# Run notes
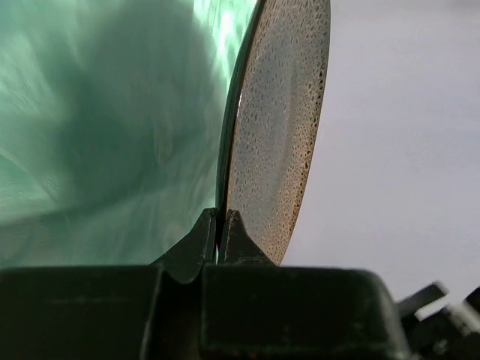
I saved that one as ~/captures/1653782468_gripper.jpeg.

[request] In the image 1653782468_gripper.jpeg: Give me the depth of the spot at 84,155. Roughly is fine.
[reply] approximately 18 centimetres
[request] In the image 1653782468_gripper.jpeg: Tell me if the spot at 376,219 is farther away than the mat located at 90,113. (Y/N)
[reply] Y
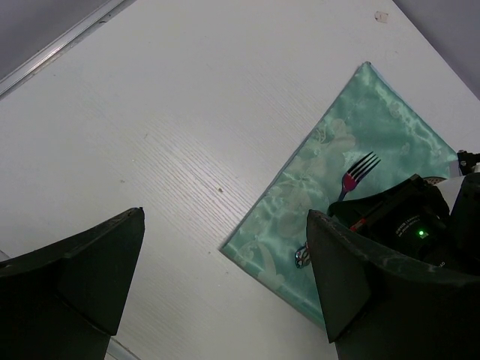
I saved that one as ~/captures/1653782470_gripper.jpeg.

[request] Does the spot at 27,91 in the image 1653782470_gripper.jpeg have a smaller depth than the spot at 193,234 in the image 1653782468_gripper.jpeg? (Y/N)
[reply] N
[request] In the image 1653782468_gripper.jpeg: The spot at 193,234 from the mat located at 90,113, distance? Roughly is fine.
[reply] approximately 12 centimetres
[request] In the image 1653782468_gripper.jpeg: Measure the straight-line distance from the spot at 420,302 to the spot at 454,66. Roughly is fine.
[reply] approximately 55 centimetres
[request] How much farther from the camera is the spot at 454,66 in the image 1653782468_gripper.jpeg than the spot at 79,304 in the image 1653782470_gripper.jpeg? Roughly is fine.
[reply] 57 centimetres
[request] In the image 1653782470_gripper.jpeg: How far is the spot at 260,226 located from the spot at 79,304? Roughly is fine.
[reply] approximately 31 centimetres
